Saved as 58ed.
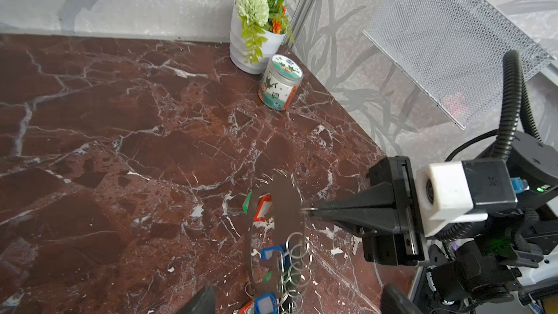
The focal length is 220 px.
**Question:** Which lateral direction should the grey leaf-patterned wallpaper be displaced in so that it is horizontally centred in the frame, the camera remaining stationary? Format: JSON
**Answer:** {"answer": "left"}

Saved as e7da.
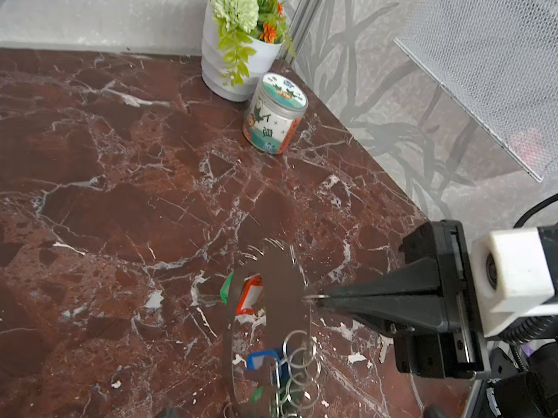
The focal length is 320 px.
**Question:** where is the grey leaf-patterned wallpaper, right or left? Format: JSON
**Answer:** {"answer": "right"}

